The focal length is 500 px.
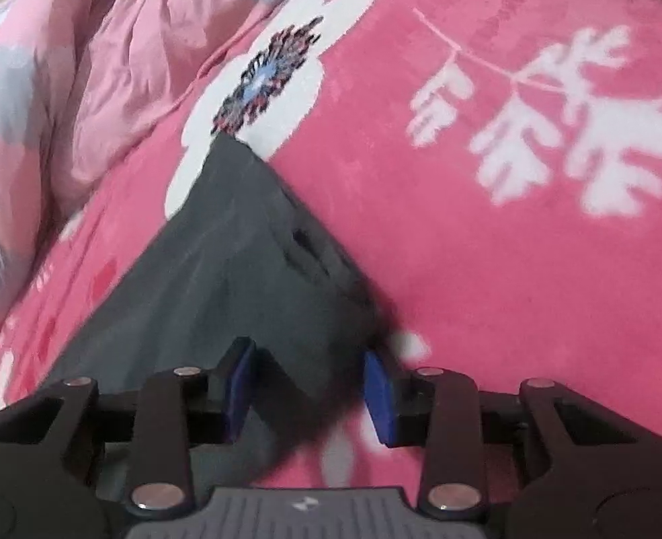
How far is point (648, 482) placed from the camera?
5.5cm

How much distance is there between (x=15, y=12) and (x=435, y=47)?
0.748m

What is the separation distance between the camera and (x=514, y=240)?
0.433 ft

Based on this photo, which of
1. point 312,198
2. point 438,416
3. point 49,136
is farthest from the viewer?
point 49,136

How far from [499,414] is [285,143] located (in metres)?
0.227

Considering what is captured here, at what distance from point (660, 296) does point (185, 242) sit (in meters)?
0.268

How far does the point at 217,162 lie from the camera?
314mm

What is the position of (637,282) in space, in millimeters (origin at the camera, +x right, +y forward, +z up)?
(71, 100, -4)

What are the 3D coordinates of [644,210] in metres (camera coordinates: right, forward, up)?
(0.078, 0.105, 0.013)

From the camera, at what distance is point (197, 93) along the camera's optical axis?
0.505 metres

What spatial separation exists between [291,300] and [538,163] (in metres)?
0.084

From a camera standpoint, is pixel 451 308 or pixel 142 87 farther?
pixel 142 87

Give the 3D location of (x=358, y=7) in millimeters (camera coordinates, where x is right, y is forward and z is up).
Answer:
(21, 319, 186)

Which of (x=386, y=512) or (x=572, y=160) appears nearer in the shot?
(x=386, y=512)

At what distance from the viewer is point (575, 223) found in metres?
0.119

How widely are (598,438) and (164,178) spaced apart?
1.426 ft

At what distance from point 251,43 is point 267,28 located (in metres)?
0.022

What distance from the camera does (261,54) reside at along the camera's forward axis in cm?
42.0

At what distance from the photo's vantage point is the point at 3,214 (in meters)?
0.653

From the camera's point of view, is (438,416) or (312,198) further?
(312,198)

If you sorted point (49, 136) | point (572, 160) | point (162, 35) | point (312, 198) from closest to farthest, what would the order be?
point (572, 160)
point (312, 198)
point (162, 35)
point (49, 136)

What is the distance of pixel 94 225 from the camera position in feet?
1.813

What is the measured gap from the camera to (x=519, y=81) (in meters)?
0.160
